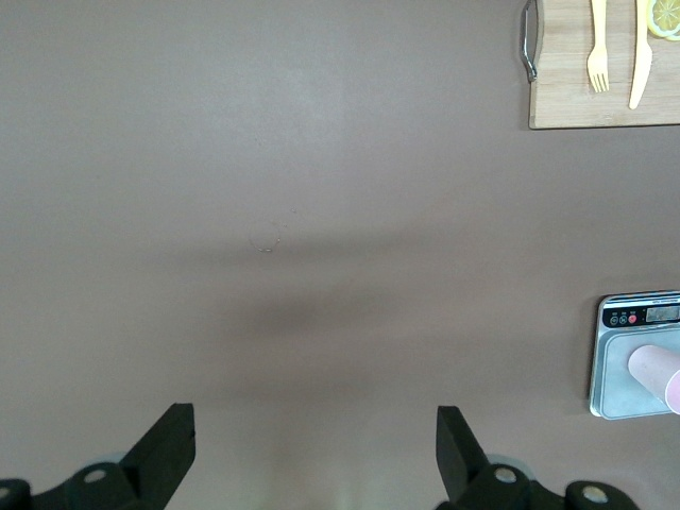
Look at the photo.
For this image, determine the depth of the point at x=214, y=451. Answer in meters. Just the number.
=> 0.627
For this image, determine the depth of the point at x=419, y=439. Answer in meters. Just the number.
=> 0.654
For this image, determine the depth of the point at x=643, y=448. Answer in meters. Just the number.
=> 0.697
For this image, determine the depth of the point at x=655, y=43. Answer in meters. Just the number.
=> 0.538
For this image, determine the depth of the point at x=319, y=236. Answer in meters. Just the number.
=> 0.566
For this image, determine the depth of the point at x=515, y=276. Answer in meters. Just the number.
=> 0.605
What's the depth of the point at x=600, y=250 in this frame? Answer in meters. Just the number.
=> 0.607
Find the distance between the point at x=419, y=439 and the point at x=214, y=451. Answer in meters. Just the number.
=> 0.320
